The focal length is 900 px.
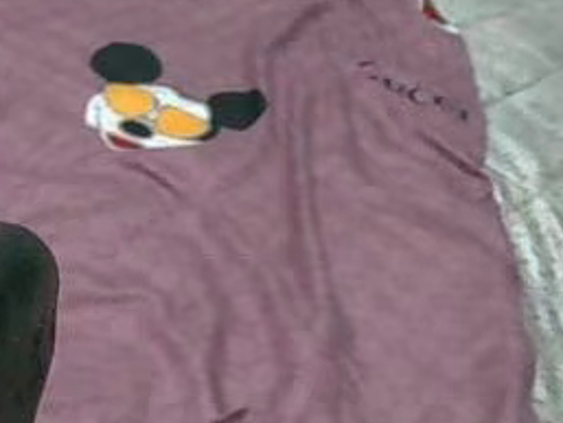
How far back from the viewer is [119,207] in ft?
1.88

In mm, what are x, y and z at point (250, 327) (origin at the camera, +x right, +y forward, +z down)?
(-18, 511, 67)

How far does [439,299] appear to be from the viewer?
1.815 ft

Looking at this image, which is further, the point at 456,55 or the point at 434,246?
the point at 456,55

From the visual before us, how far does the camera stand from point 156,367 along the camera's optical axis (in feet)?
1.57

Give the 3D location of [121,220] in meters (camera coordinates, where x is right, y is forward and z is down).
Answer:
(-0.101, 0.565, 0.006)

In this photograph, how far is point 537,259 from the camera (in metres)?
0.65

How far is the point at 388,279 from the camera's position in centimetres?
56.4

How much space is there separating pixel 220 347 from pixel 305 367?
0.05m

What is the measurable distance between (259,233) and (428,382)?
0.483 feet

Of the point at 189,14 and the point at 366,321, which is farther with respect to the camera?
the point at 189,14

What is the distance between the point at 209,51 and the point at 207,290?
0.27 metres

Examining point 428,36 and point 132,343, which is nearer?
point 132,343

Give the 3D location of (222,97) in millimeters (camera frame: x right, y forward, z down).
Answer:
(-46, 690, -88)

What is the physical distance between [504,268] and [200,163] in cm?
21.9

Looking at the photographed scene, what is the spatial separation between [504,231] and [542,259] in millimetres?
35

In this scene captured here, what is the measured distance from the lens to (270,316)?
0.52m

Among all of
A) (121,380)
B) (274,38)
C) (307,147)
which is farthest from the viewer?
(274,38)

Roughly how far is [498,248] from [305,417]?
0.699 ft

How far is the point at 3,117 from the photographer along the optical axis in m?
0.62

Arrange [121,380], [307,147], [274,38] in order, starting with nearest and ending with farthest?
1. [121,380]
2. [307,147]
3. [274,38]

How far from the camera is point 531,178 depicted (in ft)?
2.36

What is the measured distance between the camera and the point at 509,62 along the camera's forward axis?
2.789 feet
